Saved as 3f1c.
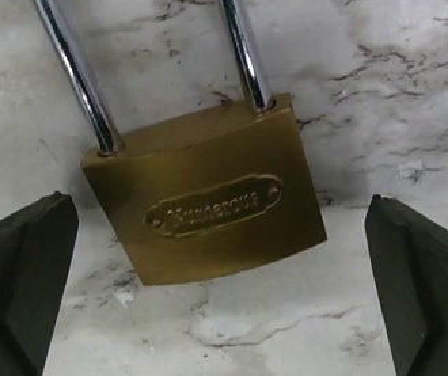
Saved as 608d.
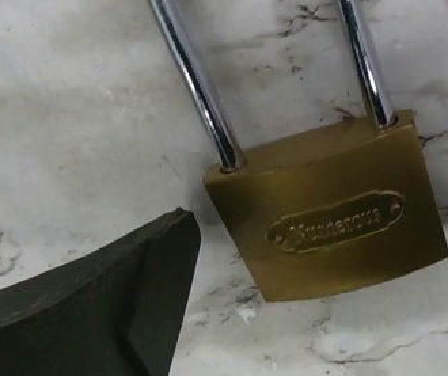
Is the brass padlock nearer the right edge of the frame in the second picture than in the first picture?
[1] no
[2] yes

2

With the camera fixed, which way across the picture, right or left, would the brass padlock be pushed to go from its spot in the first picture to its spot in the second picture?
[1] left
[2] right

2

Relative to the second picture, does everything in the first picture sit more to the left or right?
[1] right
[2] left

2

